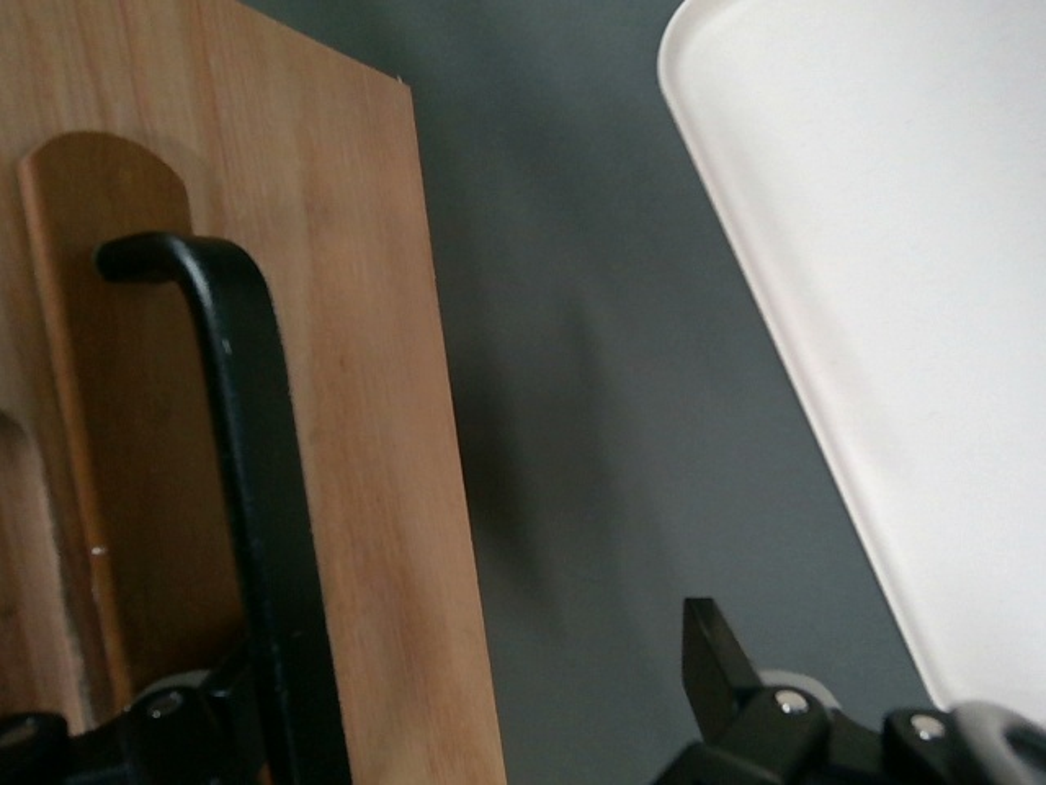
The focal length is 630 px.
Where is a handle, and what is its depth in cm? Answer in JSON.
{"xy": [245, 491], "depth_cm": 9.9}
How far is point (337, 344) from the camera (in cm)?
17.2
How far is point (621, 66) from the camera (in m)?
0.34
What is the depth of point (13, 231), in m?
0.11
